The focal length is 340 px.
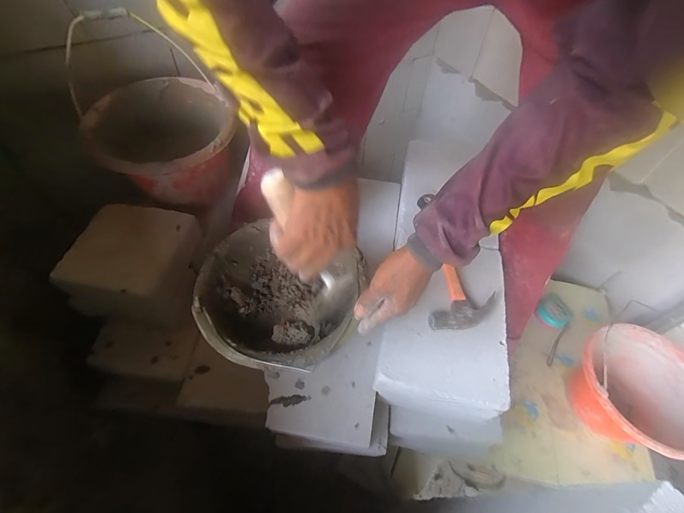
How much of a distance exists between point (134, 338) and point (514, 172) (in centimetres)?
75.1

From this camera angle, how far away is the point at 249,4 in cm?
25.6

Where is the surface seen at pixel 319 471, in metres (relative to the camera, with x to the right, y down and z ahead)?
(-0.092, 0.870, 1.350)

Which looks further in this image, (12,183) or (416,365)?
(12,183)

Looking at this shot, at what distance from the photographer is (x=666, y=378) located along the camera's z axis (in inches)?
30.22

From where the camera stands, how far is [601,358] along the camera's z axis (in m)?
0.677

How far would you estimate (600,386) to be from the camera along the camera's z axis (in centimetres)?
64.6

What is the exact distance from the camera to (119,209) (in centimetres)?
70.1

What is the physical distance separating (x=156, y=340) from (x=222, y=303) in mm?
292

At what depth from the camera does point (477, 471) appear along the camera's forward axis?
51.94 inches

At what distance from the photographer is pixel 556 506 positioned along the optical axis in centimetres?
38.0

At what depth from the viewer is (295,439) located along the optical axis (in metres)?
0.601

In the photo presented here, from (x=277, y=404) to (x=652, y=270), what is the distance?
3.354 feet

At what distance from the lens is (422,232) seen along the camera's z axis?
0.368 meters

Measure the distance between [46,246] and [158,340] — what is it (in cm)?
30.6

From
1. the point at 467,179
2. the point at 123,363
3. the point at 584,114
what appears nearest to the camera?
the point at 584,114

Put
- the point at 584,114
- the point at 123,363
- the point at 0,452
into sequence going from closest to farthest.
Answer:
the point at 584,114, the point at 0,452, the point at 123,363

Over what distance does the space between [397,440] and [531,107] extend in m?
0.634

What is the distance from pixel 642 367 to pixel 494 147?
0.858 metres

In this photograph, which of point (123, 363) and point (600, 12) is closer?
point (600, 12)

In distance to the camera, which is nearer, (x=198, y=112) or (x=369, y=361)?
(x=369, y=361)

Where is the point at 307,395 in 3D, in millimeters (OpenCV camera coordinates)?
(-59, 236, 567)

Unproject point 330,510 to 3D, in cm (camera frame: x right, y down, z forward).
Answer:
(-4.5, 96.8, 127.5)
